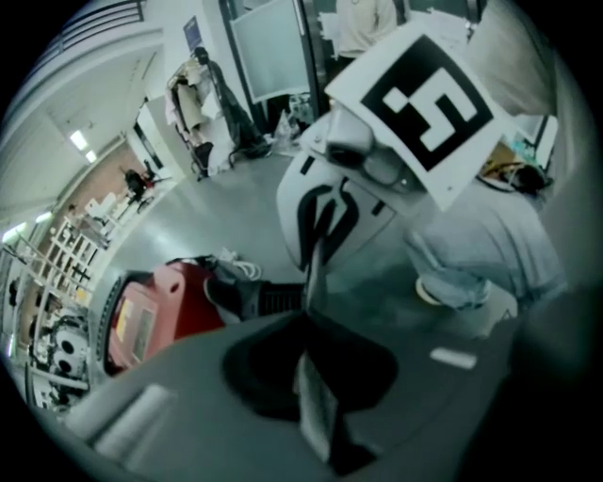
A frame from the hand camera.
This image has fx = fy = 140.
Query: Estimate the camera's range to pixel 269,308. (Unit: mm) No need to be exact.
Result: Approximately 148 mm.
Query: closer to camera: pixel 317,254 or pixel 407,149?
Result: Pixel 407,149.
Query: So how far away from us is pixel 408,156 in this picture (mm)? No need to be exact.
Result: Approximately 76 mm.
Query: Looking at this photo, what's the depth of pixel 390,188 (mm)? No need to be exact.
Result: Approximately 108 mm.
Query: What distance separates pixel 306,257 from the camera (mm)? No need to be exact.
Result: Approximately 150 mm.
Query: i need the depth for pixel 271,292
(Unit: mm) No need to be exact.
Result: Approximately 154 mm.
